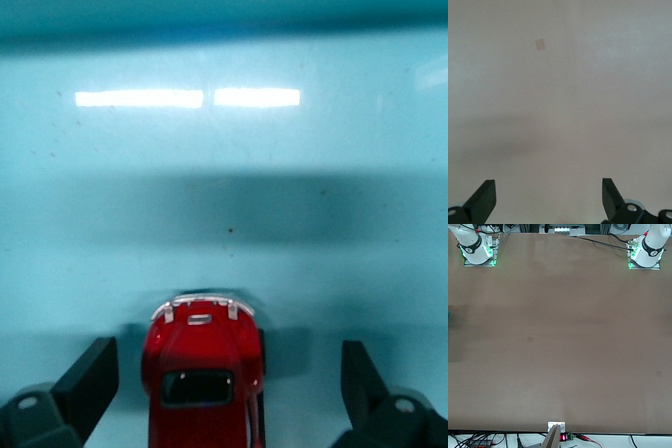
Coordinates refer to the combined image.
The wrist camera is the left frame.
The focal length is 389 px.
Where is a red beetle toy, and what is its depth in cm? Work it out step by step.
Pixel: (203, 373)
Edge pixels: (141, 370), (264, 370)
Size in pixels = 264 − 141 = 123 px
Physical size ≈ 4.4 cm
Depth = focal length × physical size / size in pixels = 389 × 4.4 / 123 = 13.9 cm
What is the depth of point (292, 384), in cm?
16.6
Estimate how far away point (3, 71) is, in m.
0.143
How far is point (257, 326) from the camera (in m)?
0.162
